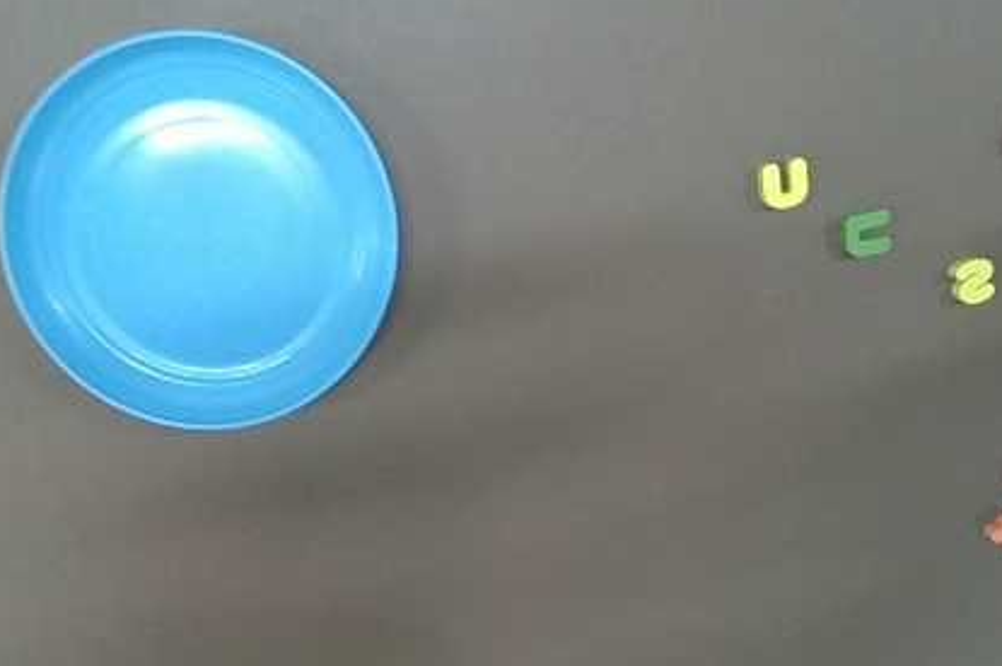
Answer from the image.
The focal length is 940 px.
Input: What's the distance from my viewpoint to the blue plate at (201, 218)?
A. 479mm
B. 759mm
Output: A.
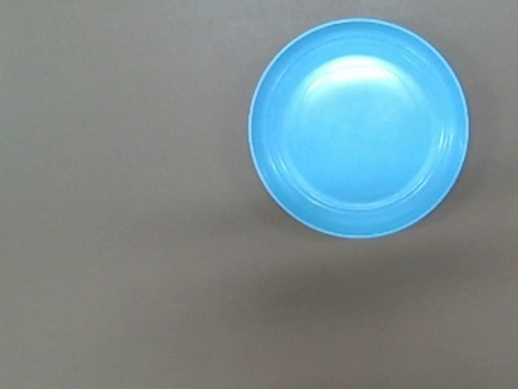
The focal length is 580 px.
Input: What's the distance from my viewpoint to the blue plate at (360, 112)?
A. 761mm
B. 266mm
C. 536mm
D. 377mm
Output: C.
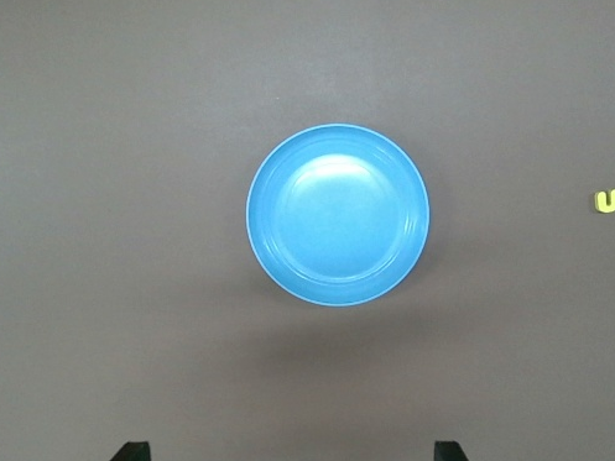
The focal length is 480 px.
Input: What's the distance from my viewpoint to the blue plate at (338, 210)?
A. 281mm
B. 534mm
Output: B.
